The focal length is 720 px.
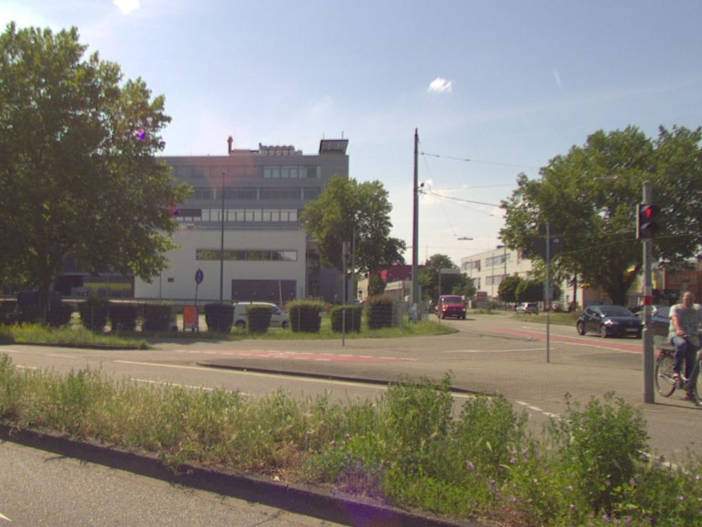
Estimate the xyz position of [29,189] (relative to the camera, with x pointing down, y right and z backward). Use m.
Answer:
(-3.47, -15.13, -32.10)

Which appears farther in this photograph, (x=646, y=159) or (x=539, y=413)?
(x=646, y=159)

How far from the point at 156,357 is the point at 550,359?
37.3 ft

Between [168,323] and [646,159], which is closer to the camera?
[168,323]

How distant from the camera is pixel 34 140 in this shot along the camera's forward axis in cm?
3450

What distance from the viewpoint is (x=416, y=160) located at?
39.4 metres

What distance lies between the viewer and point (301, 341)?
29.1m

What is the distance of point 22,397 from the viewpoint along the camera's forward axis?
6829 millimetres

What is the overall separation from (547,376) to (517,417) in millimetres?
6669

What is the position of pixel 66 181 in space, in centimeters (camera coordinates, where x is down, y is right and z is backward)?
(-384, -1342, -3242)

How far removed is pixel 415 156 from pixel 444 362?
2064 cm

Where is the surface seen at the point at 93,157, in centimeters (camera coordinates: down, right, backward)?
(-506, -1246, -3356)

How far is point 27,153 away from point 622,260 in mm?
65893

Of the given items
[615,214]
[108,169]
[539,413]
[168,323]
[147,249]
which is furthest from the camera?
[615,214]

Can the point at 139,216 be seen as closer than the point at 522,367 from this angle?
No

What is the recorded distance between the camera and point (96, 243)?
4070 cm

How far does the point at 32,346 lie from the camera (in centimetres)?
2282

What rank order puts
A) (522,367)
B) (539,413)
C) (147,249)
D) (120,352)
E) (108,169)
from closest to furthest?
(539,413) → (522,367) → (120,352) → (147,249) → (108,169)

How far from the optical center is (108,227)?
36.8 meters

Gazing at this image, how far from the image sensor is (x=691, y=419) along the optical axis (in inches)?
427

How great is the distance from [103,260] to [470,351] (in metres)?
19.6

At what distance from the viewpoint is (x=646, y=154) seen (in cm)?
8740

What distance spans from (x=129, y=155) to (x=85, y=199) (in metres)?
3.26
